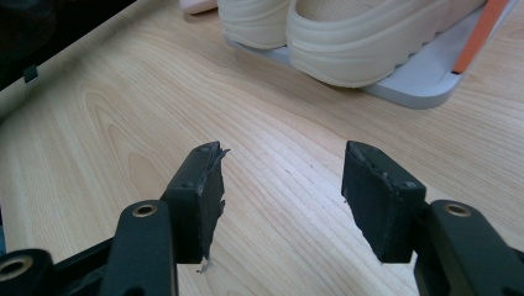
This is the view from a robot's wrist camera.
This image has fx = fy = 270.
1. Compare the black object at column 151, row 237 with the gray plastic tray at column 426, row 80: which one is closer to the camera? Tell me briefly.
The black object, it seems.
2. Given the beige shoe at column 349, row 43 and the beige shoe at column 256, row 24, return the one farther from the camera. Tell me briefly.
That's the beige shoe at column 256, row 24.
